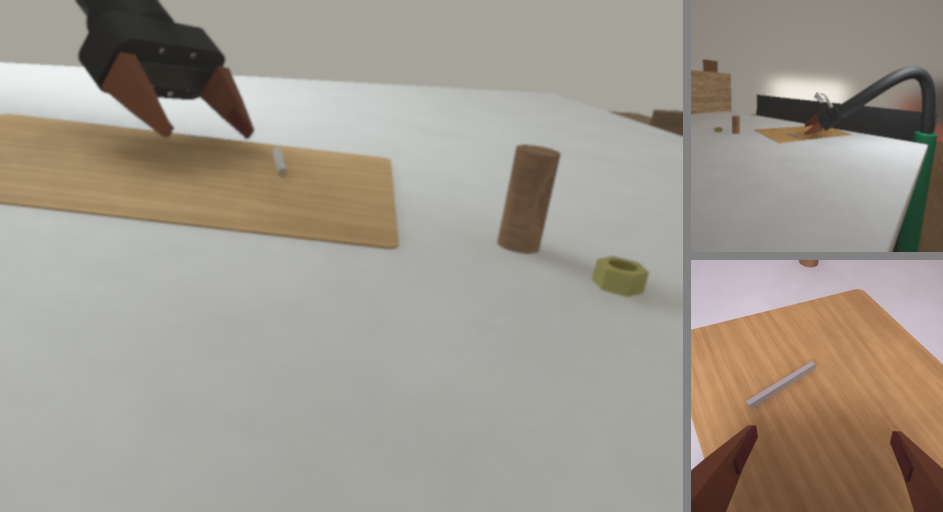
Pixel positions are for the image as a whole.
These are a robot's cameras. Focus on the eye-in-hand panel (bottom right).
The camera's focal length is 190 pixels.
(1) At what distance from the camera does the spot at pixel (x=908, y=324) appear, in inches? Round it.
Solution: Approximately 9 inches.
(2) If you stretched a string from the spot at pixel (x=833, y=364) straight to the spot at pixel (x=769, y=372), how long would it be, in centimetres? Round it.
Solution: Approximately 6 centimetres.
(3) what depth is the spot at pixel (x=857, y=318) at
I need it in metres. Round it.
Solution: Approximately 0.22 metres.
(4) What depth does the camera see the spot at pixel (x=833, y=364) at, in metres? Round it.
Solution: Approximately 0.18 metres.
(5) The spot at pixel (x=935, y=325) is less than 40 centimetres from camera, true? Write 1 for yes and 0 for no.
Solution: 1
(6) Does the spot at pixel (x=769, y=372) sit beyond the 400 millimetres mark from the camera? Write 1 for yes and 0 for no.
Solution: 0
